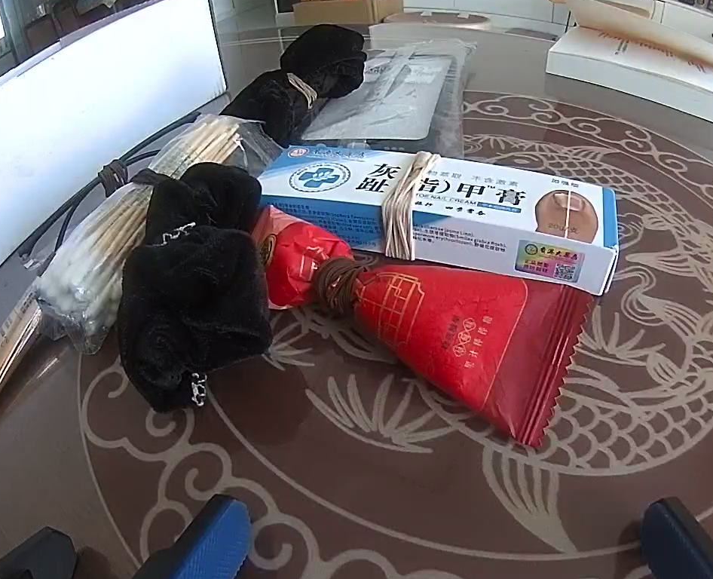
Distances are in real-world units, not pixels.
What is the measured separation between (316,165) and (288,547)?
0.513 ft

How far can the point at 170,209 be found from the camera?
174mm

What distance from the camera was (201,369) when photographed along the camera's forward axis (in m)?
0.140

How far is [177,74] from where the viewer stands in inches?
12.65

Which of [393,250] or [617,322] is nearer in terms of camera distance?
[617,322]

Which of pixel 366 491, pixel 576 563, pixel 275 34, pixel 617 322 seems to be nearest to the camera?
pixel 576 563

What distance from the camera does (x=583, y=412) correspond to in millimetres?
129

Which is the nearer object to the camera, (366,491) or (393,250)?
(366,491)

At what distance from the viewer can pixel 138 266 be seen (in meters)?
0.136

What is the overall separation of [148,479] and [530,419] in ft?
0.413

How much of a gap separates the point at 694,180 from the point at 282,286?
23.9cm

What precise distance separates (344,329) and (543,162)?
152 millimetres

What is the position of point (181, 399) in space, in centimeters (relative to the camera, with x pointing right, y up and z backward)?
(-6.0, -3.4, -14.5)

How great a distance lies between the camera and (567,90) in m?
0.316

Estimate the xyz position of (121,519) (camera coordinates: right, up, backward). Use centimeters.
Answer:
(-8.2, -7.1, -12.7)

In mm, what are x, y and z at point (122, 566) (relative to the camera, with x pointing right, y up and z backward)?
(-80, -82, -115)

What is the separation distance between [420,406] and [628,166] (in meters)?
0.196

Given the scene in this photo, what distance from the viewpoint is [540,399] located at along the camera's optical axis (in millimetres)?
123

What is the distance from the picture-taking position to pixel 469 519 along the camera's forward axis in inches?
4.43

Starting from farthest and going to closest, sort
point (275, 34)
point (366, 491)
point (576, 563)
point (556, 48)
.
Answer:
point (275, 34) > point (556, 48) > point (366, 491) > point (576, 563)

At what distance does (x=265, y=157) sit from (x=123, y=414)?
149 mm

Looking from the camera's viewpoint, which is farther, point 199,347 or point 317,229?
point 317,229

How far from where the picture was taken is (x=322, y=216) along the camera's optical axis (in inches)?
7.47
